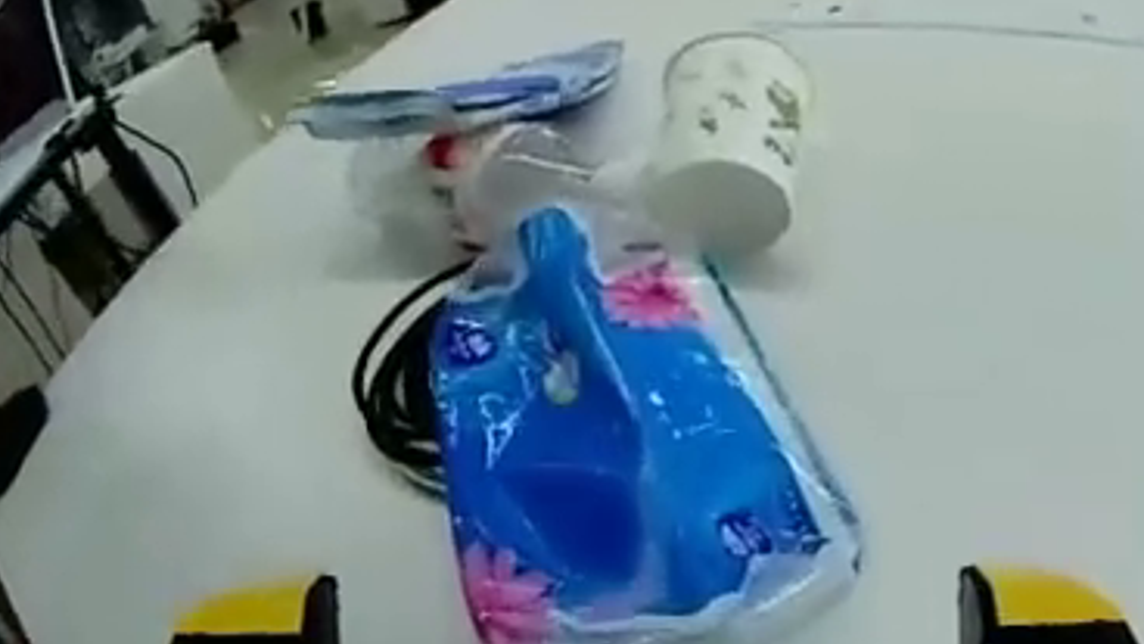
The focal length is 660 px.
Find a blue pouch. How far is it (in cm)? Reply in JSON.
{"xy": [645, 502], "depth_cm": 15.0}
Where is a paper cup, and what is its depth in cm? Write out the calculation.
Location: (735, 88)
Edges: (662, 133), (797, 156)
Span in the image = √((797 − 662)² + (156 − 133)²) = 137 px
Actual span ≈ 5.2 cm
Depth = focal length × actual span ÷ span in the image = 660 × 5.2 ÷ 137 = 25.1 cm
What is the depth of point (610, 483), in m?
0.158
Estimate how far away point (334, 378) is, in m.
0.267
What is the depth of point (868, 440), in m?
0.185
